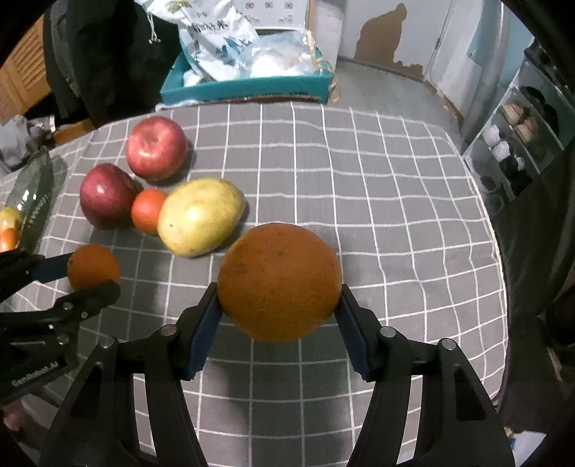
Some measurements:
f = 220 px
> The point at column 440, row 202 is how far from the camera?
~21.0 cm.
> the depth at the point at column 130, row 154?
~17.8 cm.
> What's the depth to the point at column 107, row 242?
~19.7 cm.
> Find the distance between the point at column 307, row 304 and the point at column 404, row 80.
~172.3 cm.
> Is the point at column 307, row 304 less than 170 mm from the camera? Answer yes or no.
Yes.
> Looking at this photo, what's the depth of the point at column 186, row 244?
~16.0 cm.
